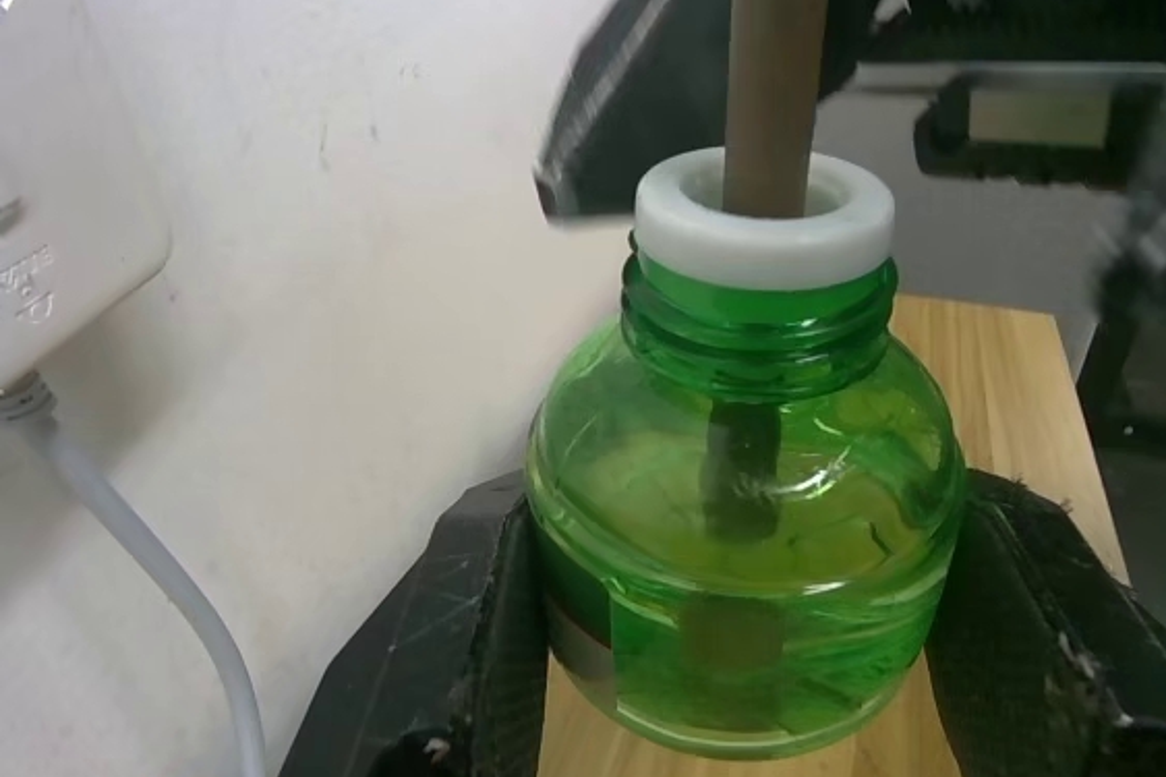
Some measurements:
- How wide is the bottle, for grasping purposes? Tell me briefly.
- The bottle: about 1.6 in.
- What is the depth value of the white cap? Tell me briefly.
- It's 2.4 in away.
